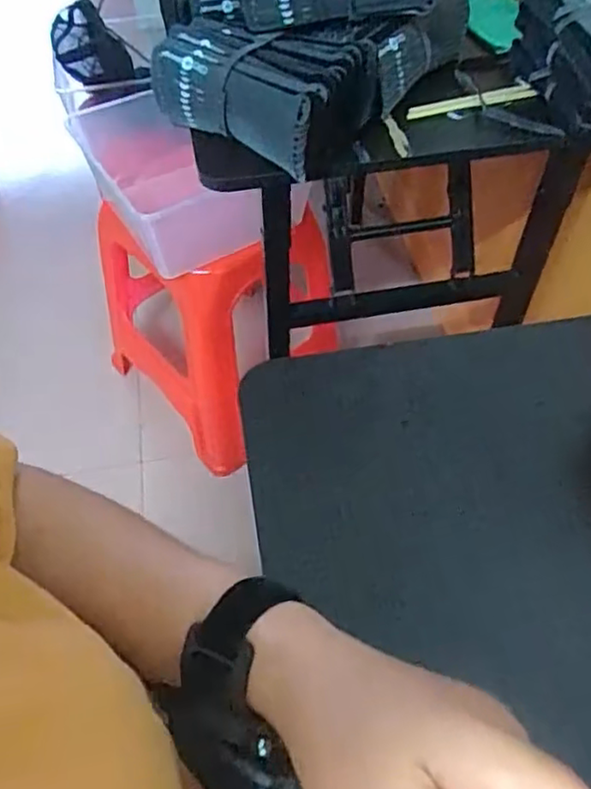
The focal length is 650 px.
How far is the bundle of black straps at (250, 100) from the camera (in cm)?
69.0
